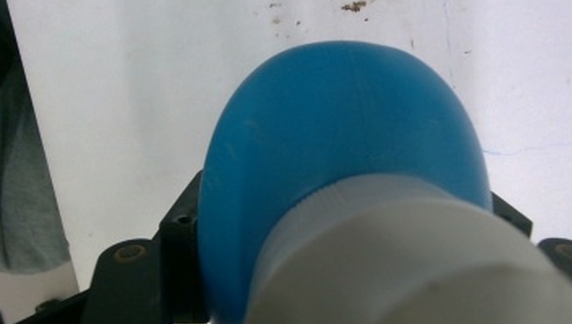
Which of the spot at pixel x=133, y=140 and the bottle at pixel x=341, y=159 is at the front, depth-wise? bottle at pixel x=341, y=159
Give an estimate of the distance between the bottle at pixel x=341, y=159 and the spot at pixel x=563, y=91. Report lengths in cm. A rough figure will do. 24
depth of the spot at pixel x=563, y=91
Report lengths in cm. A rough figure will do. 24
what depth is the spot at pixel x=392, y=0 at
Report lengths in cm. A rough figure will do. 24
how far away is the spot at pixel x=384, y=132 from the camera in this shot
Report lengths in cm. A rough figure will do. 9
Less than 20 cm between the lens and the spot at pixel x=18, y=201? No.
